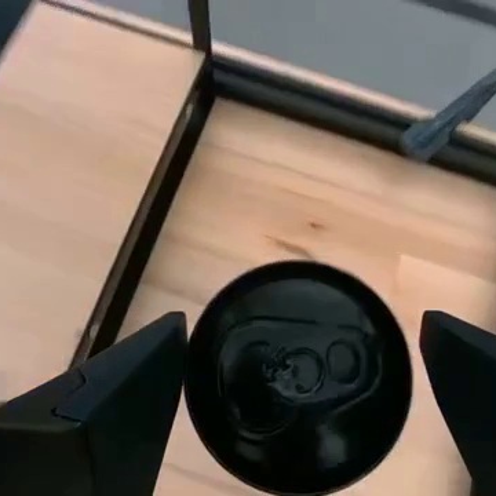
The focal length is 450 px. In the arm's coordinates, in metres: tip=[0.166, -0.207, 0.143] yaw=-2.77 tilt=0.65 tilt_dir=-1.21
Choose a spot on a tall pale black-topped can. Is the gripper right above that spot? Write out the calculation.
Tall pale black-topped can: at (292, 375)
Spot straight below the gripper: (311, 326)
Offset right in the image ≈ -0.006 m
Offset up in the image ≈ -0.012 m
Image right, in the arm's axes = (cos(yaw), sin(yaw)) = (cos(-2.77), sin(-2.77)) = (-0.932, -0.363)
Image up, in the arm's axes = (-sin(yaw), cos(yaw)) = (0.363, -0.932)
Move = offset right × image right + offset up × image up = -0.006 × (-0.932, -0.363) + (-0.012) × (0.363, -0.932) = (0.001, 0.013) m
New position = tip + move = (0.166, -0.207) + (0.001, 0.013) = (0.167, -0.194) m
Distance to move = √(0.001² + 0.013²) = 0.013 m
Lined up (within 0.02 m)? 0.013 < 0.02, so yes
